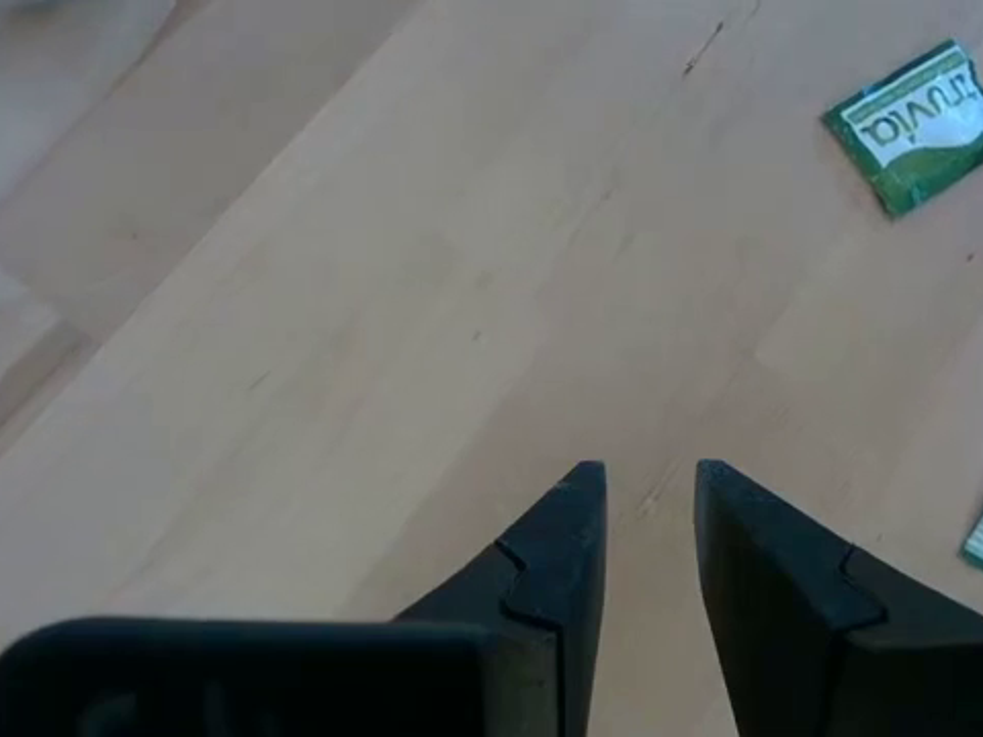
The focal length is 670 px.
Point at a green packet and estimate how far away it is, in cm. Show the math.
Location: (920, 129)
Edge pixels: (888, 76), (956, 181)
Size in the image = sqrt((956 - 888)^2 + (181 - 76)^2) = 125 px
True size: about 3.8 cm
Depth = focal length * true size / size in the image = 670 * 3.8 / 125 = 20.4 cm
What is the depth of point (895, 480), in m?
0.188
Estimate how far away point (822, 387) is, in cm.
19.0
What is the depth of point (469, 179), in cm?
18.9
